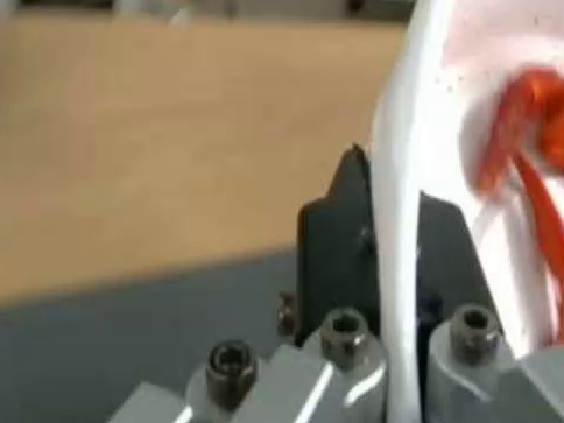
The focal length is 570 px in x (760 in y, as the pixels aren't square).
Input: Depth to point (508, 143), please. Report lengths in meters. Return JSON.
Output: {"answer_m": 0.194}
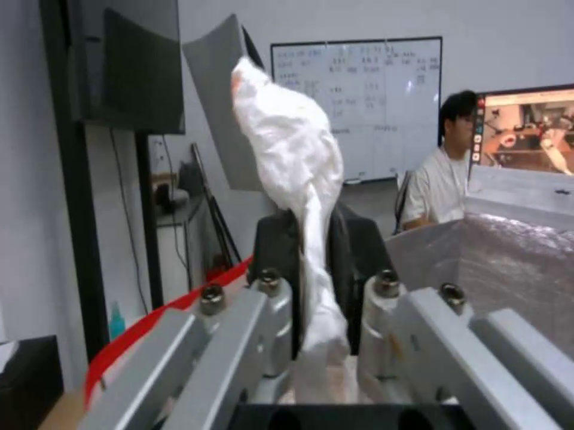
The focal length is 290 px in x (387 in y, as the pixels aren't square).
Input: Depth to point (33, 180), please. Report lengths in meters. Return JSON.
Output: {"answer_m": 0.631}
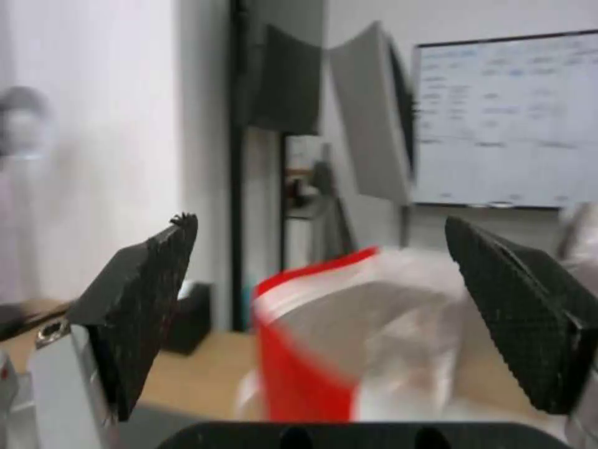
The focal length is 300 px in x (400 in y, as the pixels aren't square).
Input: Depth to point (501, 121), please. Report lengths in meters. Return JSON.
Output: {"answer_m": 2.447}
